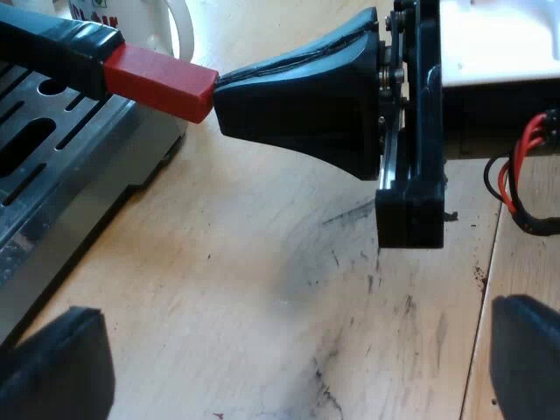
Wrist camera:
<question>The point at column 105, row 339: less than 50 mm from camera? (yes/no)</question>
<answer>no</answer>
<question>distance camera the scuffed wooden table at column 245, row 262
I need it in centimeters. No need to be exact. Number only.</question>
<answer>35</answer>
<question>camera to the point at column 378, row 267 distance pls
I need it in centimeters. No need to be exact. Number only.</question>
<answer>36</answer>
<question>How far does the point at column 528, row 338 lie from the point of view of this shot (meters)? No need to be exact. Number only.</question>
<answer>0.10</answer>
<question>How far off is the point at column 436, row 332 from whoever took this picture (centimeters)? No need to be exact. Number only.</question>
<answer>33</answer>
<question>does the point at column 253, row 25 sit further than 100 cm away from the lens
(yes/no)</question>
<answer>no</answer>
